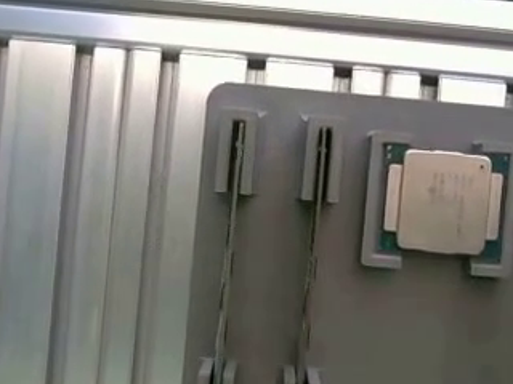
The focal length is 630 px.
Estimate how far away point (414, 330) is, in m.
0.281
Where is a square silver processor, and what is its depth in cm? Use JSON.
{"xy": [446, 184], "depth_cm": 26.8}
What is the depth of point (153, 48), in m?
0.293
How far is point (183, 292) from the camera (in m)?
0.287
